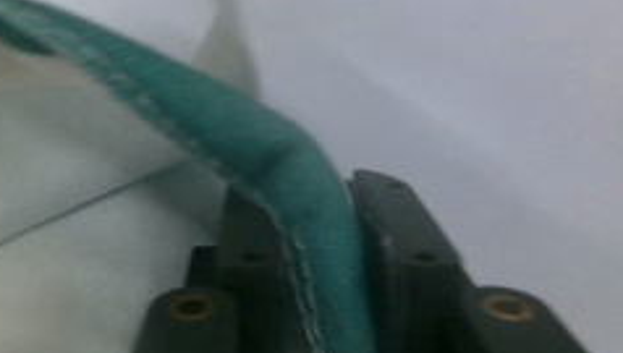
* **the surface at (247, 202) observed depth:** 3.6 inches
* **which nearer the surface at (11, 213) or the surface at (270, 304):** The surface at (270, 304)
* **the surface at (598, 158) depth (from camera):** 4.9 inches
